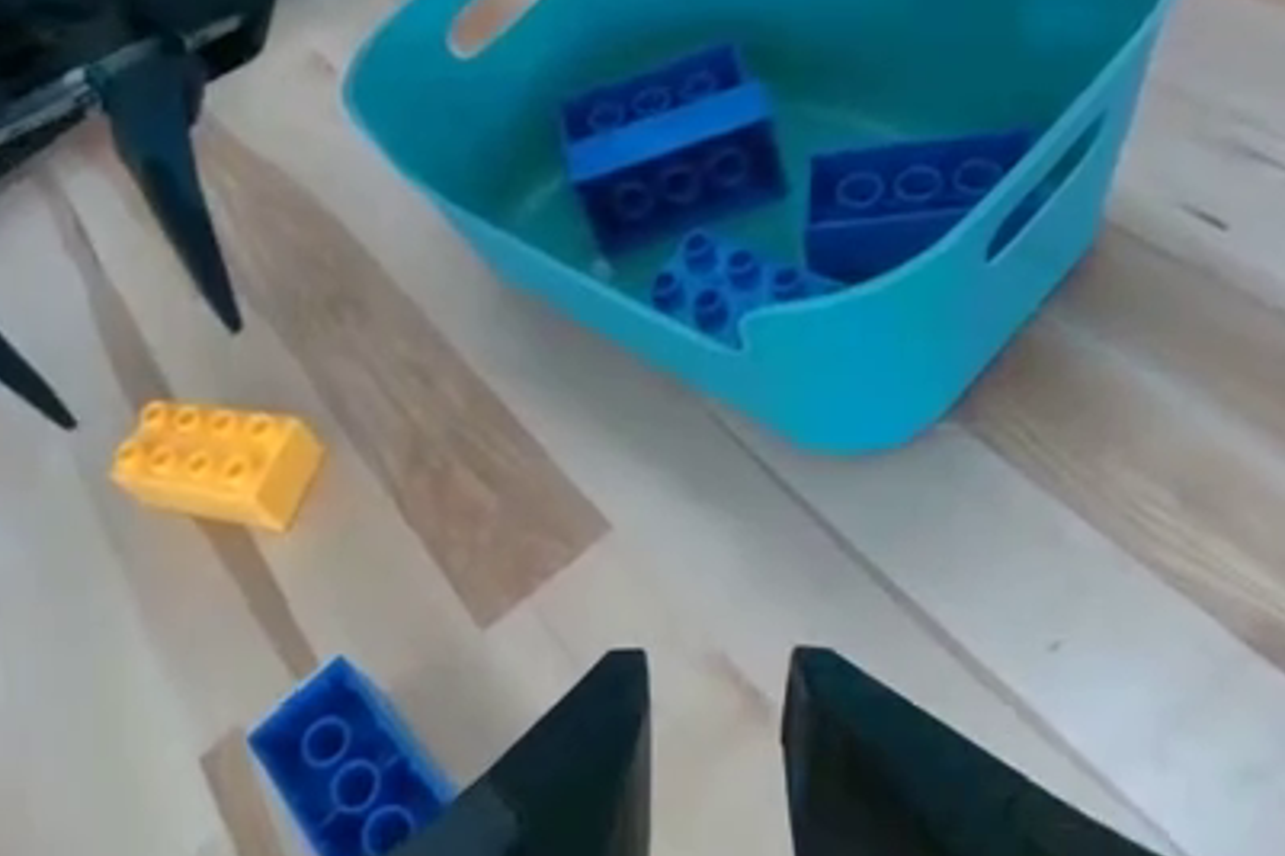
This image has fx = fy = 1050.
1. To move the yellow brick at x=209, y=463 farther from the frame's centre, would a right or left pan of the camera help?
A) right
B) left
A)
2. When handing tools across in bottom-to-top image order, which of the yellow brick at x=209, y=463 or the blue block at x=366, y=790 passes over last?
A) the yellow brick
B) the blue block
A)
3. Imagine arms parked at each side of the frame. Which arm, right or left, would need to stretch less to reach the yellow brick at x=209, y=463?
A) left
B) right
A)
